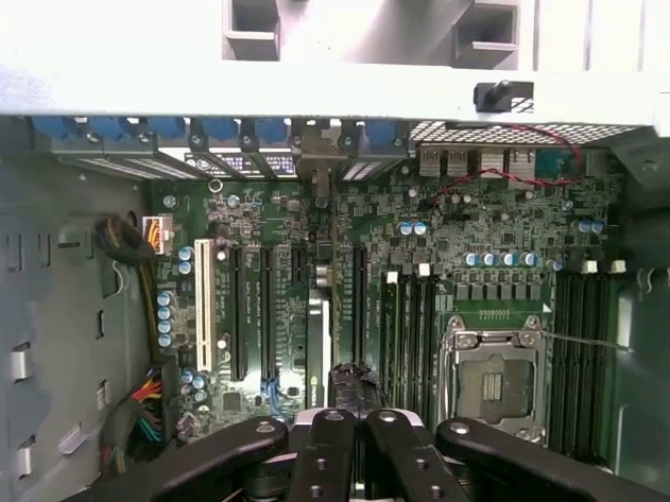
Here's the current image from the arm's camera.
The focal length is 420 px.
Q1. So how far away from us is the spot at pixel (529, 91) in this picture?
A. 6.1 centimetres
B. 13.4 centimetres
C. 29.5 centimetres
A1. B

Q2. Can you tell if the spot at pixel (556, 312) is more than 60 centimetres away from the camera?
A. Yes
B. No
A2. B

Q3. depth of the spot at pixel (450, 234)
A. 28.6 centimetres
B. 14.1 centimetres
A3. A

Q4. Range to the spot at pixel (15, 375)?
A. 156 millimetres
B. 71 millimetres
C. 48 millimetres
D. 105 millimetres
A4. A

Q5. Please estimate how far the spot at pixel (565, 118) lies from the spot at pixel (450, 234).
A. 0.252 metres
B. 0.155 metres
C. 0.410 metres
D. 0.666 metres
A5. B

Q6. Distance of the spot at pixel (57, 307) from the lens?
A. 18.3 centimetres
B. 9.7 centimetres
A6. A

